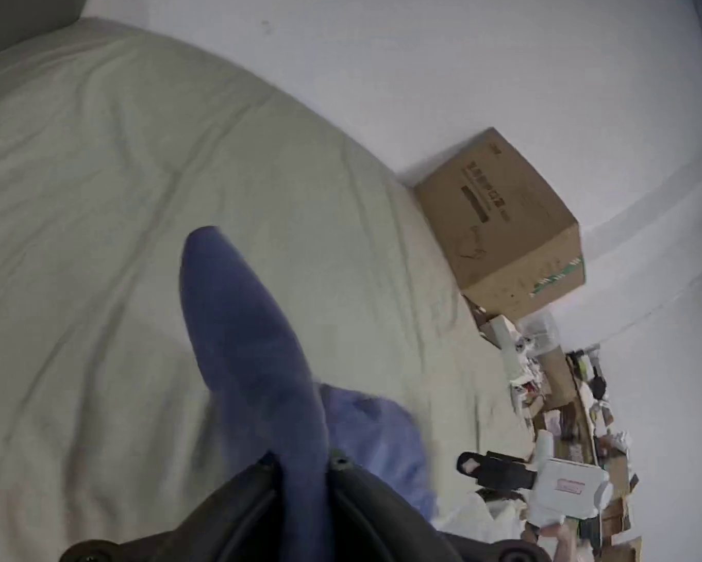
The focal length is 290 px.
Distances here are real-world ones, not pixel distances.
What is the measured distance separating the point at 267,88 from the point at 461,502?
116.4 cm

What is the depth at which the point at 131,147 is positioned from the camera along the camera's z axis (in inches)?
11.41

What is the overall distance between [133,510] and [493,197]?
4.138 ft

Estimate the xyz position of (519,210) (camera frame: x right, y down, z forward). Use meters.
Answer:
(0.611, -0.270, 0.949)

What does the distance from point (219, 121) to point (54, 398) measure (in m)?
0.528

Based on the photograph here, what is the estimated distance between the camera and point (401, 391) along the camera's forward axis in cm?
42.8

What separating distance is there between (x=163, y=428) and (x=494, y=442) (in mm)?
738

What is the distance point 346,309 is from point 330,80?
0.884 metres

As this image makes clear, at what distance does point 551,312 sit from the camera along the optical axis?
1343 mm

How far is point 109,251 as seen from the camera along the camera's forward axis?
210 millimetres

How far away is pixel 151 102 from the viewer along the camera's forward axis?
366 millimetres

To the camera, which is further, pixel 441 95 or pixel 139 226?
pixel 441 95

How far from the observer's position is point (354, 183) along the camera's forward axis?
2.523 ft

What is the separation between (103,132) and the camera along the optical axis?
26.5cm

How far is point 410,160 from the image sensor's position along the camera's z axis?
123.2cm

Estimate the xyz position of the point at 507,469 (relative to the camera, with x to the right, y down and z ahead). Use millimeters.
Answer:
(220, 234, 301)

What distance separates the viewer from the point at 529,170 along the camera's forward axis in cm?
96.2

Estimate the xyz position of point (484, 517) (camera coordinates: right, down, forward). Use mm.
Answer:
(289, 443, 414)

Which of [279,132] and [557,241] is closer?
[279,132]

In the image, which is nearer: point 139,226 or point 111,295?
point 111,295

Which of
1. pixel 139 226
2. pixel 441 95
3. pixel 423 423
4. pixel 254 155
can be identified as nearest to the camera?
pixel 139 226

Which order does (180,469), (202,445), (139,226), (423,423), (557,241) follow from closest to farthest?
(180,469) < (202,445) < (139,226) < (423,423) < (557,241)

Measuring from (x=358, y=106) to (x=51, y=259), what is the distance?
1.088 m
